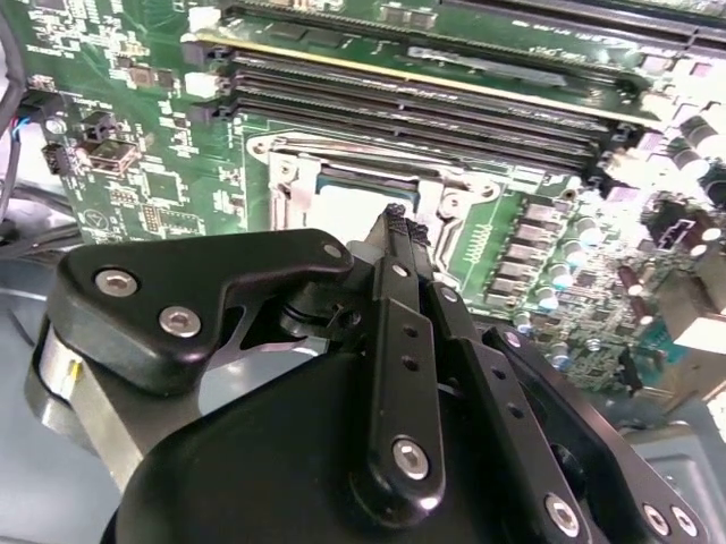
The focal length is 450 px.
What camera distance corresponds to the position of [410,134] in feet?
0.550

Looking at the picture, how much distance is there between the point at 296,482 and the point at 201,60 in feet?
0.436

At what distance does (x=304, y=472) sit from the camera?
6.2 centimetres

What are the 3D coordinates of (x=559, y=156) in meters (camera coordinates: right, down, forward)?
(0.073, -0.041, 0.164)

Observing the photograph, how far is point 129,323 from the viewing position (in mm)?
67

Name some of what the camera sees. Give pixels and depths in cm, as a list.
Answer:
- cpu [342,211]: 19.0 cm

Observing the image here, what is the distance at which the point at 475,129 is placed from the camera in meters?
0.161

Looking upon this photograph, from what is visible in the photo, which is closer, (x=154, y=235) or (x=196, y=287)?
(x=196, y=287)

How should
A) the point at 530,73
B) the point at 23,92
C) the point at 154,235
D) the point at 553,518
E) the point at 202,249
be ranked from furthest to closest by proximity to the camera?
the point at 154,235, the point at 23,92, the point at 530,73, the point at 202,249, the point at 553,518

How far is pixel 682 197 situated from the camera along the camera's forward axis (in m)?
0.172

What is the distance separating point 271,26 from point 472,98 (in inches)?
2.75

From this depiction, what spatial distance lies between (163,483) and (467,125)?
0.146m

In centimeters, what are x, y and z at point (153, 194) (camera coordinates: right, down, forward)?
(-9.6, -3.5, 20.7)

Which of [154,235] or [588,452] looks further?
[154,235]

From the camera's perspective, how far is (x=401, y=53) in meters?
0.133

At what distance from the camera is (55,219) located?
24.9 centimetres

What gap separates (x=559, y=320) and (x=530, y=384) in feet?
0.438

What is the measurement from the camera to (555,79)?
13.4cm
